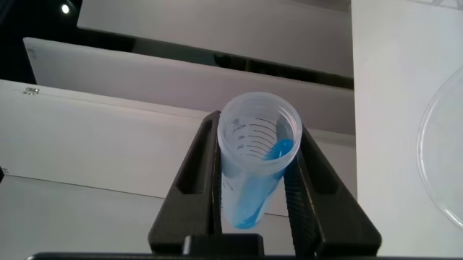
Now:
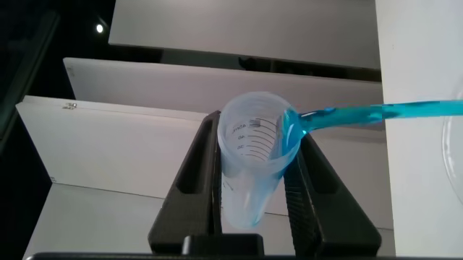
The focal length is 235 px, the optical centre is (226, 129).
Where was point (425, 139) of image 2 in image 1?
[401, 143]
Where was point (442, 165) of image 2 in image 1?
[415, 168]
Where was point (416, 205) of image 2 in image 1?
[389, 203]
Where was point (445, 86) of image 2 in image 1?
[421, 97]
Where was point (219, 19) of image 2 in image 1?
[199, 14]
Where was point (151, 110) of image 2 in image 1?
[125, 102]
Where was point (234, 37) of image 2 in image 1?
[212, 33]
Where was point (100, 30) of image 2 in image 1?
[65, 11]
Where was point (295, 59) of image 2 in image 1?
[271, 60]
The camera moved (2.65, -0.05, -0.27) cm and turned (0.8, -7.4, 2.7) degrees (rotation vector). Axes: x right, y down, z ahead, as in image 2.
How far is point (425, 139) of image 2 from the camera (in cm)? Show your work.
Same point in image 1: (401, 143)
Lens distortion: small
Without the rotation = (401, 143) rotated by (-0.8, 7.4, -2.7) degrees = (454, 138)
Parallax in x = 454 − 425 = 29 px
Pixels from centre = 454 − 226 = 228 px
Depth = (focal length × move right − pixels from centre × move ahead) / parallax = (235 × 2.65 − 228 × (-0.27)) / 29 = (622.75 − (-61.56)) / 29 = 684.31 / 29 = 23.6 cm
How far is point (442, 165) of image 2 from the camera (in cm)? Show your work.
Same point in image 1: (415, 168)
Lens distortion: small
Without the rotation = (415, 168) rotated by (-0.8, 7.4, -2.7) degrees = (474, 166)
Parallax in x = 474 − 442 = 32 px
Pixels from centre = 474 − 226 = 248 px
Depth = (focal length × move right − pixels from centre × move ahead) / parallax = (235 × 2.65 − 248 × (-0.27)) / 32 = (622.75 − (-66.96)) / 32 = 689.71 / 32 = 21.6 cm
